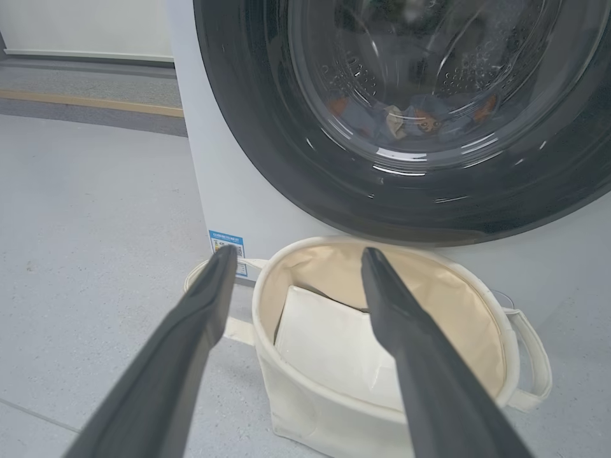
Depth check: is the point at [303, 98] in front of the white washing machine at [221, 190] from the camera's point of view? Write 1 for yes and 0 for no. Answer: 1
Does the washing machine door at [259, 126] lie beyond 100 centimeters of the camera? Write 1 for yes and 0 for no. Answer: 0
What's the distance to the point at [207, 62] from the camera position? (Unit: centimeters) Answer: The depth is 36.7 centimeters.
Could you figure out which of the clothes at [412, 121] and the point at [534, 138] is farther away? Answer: That would be the clothes at [412, 121].
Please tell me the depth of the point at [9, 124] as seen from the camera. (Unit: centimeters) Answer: Depth: 135.3 centimeters.
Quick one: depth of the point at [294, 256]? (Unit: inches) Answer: Looks like 18.4 inches.
